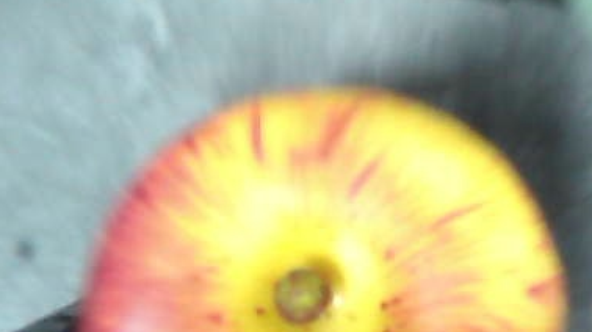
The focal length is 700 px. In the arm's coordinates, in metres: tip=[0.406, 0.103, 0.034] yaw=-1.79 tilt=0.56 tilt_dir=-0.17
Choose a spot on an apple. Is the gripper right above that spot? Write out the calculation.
Apple: at (321, 306)
Where the gripper would land: (356, 312)
Offset right in the image ≈ -0.004 m
Offset up in the image ≈ 0.001 m
Image right, in the arm's axes = (cos(yaw), sin(yaw)) = (cos(-1.79), sin(-1.79)) = (-0.217, -0.976)
Image up, in the arm's axes = (-sin(yaw), cos(yaw)) = (0.976, -0.217)
Move = offset right × image right + offset up × image up = -0.004 × (-0.217, -0.976) + 0.001 × (0.976, -0.217) = (0.002, 0.004) m
Goal = tip + move = (0.406, 0.103) + (0.002, 0.004) = (0.408, 0.107) m
Length of the move = √(0.002² + 0.004²) = 0.004 m
Lined up (within 0.02 m)? 0.004 < 0.02, so yes
